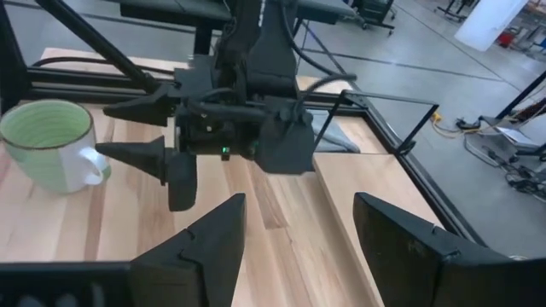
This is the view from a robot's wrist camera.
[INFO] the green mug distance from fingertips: 37.9 centimeters
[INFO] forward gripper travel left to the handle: 21.2 centimeters
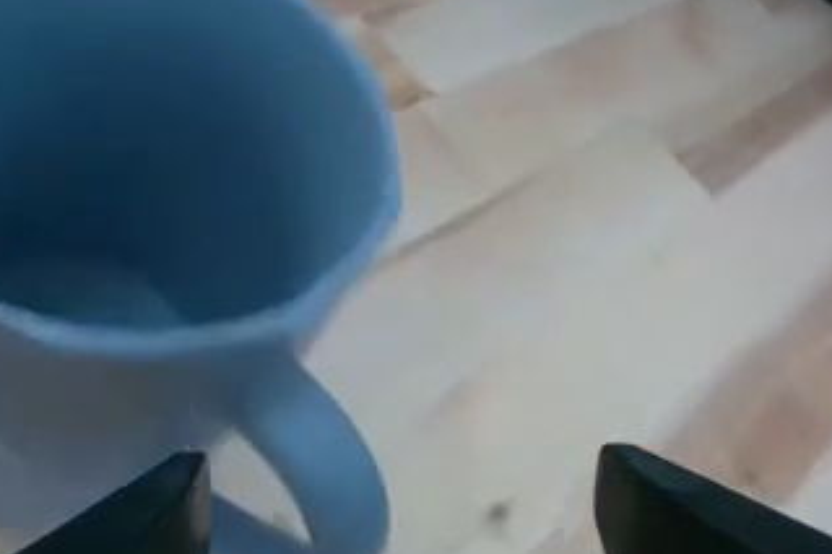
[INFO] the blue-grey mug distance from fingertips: 10.3 centimeters
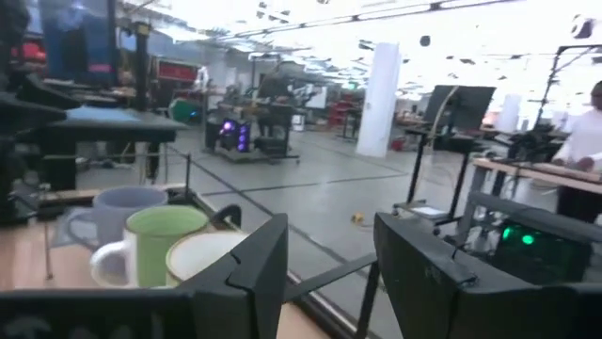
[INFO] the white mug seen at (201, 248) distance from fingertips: 19.8 centimeters
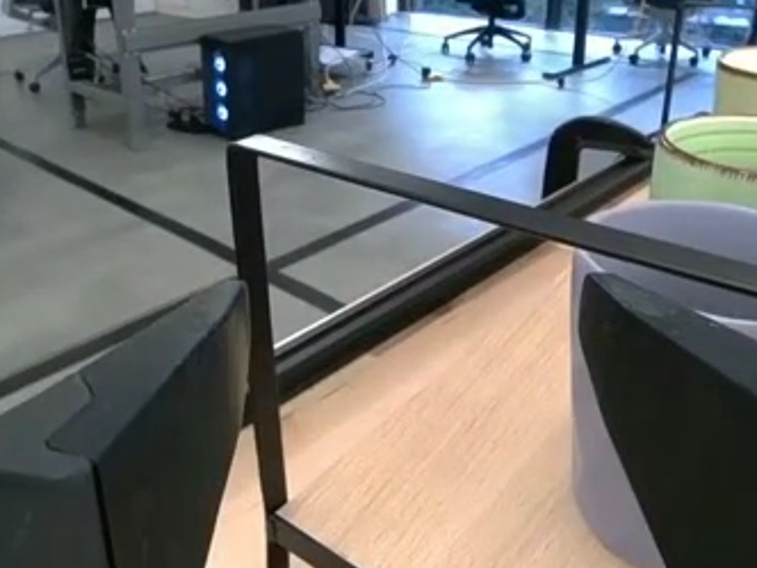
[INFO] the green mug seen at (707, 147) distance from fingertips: 22.7 centimeters
